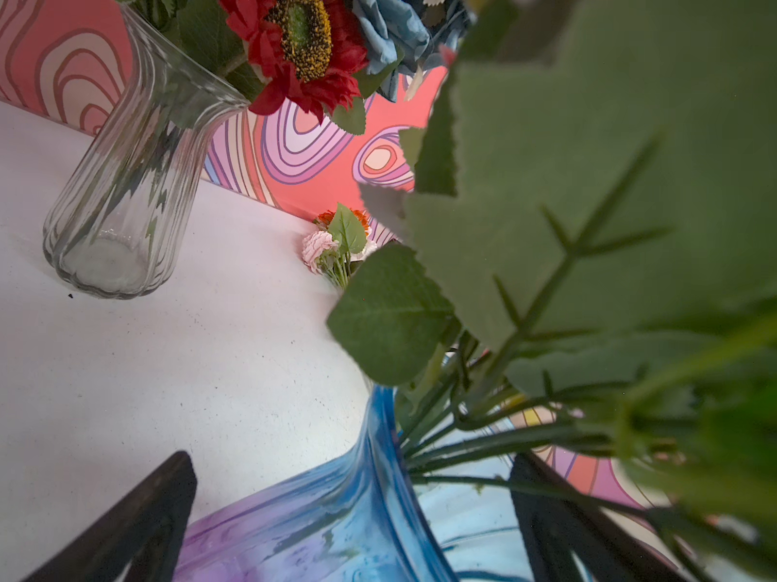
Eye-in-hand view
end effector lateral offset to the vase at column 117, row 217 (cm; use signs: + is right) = -18.7
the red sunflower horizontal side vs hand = left
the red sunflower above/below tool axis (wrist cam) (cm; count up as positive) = 12.1
